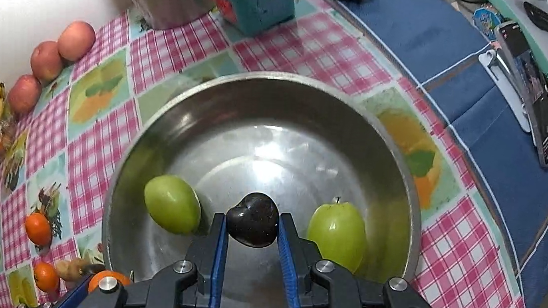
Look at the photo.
Check whether the width of the dark plum is under 1 centimetre. -> no
Hey, which is nearer the camera, the dark plum or the bowl? -> the dark plum
How far off is the green apple from whoever took this picture? Answer in centimetres. -> approximately 12.9 centimetres
distance the bowl @ [387, 142] and the green apple @ [336, 234]
Answer in centimetres. -> approximately 7.1 centimetres
